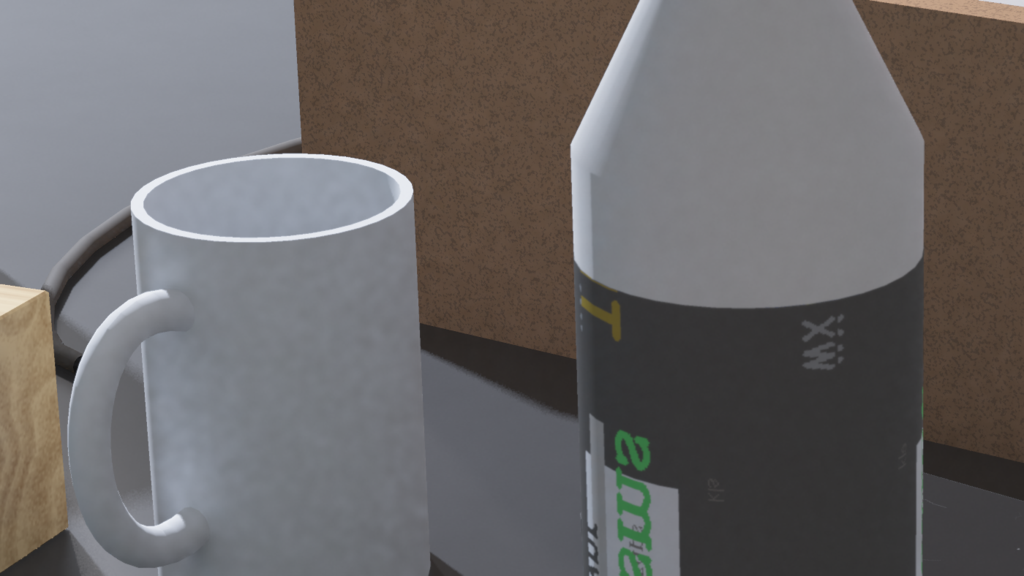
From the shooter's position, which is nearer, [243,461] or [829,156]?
[829,156]

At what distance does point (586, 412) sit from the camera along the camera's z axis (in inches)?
27.28

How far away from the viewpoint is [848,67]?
2.174 feet

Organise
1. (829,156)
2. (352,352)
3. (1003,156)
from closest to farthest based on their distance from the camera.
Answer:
(829,156) → (352,352) → (1003,156)

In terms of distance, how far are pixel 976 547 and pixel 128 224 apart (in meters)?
0.374

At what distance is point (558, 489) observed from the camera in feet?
3.012

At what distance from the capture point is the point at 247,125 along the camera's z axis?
123.9 centimetres

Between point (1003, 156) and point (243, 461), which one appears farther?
point (1003, 156)

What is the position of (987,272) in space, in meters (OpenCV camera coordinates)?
(0.124, -0.004, 0.914)

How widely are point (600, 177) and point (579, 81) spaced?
31.2 cm

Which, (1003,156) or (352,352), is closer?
(352,352)

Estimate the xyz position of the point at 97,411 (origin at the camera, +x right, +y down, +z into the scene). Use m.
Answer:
(-0.095, 0.028, 0.802)

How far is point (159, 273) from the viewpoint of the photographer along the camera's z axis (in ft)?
2.706

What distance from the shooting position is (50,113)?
49.66 inches

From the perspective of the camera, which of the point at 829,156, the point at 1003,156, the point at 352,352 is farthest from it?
the point at 1003,156

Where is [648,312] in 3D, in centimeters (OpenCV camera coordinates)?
(2.6, 0.5, 66.8)

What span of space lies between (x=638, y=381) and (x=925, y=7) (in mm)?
259

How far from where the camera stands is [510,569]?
0.871 metres

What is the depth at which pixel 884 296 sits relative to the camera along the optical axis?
670mm

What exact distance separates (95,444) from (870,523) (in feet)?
0.672

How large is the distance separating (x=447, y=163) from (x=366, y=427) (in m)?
0.197

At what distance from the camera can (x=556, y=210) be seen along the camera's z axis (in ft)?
3.269

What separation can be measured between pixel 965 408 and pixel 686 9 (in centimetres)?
29.6
